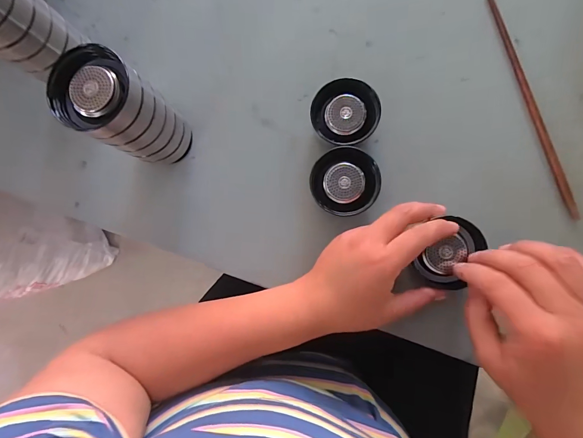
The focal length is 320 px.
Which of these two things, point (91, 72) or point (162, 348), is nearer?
point (91, 72)

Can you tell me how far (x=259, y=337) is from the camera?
30.0cm

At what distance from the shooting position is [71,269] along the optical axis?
1.02 metres

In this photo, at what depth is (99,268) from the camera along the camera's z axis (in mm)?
1088

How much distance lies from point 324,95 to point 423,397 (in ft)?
1.33

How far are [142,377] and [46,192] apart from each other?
0.26 m

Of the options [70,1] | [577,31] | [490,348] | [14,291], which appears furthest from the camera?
[14,291]

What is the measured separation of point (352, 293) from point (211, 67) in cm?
28.9

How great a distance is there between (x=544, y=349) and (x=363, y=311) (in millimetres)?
123

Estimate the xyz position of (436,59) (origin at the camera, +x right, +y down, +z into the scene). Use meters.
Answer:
(0.154, -0.170, 0.346)

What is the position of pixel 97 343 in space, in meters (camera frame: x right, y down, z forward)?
(-0.179, 0.114, 0.288)

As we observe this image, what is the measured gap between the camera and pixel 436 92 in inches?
13.61

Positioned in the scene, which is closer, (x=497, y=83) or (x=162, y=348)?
(x=162, y=348)

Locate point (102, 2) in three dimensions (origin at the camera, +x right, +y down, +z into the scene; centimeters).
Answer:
(-23.4, -26.8, 38.7)

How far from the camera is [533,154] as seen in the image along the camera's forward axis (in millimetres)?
329

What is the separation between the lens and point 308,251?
1.164 ft

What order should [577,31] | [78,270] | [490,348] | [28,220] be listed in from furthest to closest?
[78,270] → [28,220] → [577,31] → [490,348]

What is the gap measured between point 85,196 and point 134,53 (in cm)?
18.4

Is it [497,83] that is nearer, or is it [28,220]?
[497,83]

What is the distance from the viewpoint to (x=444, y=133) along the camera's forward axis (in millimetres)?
347

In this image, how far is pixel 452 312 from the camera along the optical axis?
31.2cm

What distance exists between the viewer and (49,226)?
0.84 m

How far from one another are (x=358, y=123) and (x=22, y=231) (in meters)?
0.88
